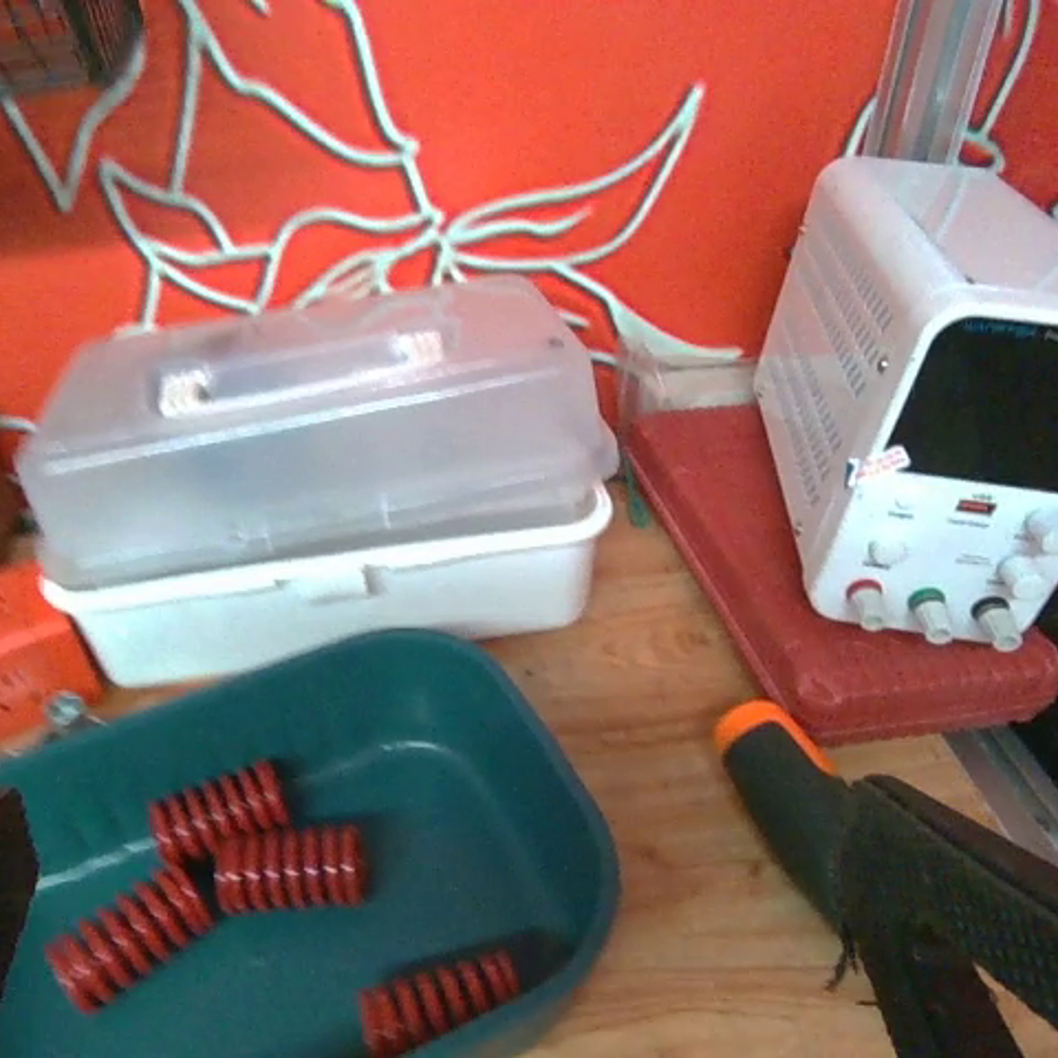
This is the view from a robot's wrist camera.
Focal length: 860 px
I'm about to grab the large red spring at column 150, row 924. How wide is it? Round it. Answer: 0.03 m.
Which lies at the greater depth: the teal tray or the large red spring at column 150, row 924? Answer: The teal tray.
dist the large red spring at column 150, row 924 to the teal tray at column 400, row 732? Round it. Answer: 0.13 m.
